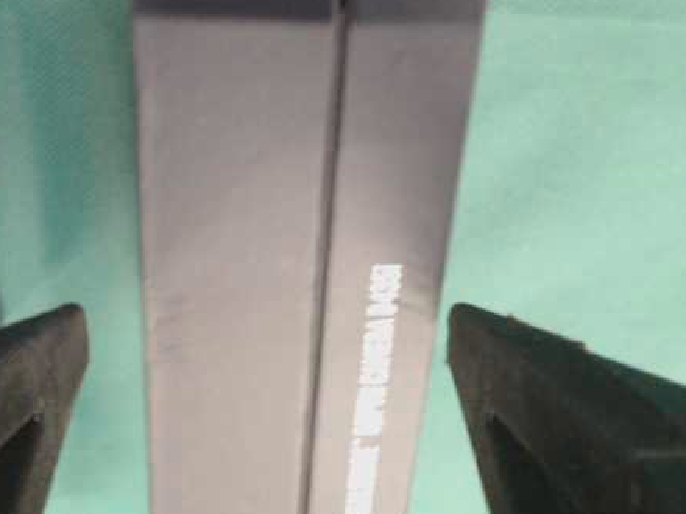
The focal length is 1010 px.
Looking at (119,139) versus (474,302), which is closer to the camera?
(119,139)

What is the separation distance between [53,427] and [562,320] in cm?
18.0

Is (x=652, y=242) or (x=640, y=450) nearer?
(x=640, y=450)

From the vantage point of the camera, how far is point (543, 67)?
0.824 ft

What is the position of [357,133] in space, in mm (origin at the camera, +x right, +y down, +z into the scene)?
(2, -19, 159)

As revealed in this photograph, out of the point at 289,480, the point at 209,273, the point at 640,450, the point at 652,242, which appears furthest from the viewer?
the point at 652,242

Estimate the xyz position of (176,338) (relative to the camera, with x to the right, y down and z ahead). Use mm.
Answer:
(-29, 14, 178)

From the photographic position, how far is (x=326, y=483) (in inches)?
7.71

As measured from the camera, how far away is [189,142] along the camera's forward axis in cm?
15.9

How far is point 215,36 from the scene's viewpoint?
15.0 cm

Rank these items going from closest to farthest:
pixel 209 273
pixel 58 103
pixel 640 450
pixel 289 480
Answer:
pixel 640 450, pixel 209 273, pixel 289 480, pixel 58 103

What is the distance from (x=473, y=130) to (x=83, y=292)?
11.4 cm

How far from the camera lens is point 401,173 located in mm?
163

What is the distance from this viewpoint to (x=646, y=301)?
0.288 metres

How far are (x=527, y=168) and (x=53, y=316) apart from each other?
15.3cm

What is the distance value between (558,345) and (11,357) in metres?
0.070

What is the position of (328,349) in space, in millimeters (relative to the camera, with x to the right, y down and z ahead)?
(-3, 16, 179)

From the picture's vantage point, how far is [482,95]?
25.4 centimetres

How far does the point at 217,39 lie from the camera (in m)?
0.151

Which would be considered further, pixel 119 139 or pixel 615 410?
pixel 119 139

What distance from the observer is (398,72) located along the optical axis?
0.154 metres

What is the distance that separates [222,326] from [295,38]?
53mm

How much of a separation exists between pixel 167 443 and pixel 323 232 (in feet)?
0.177
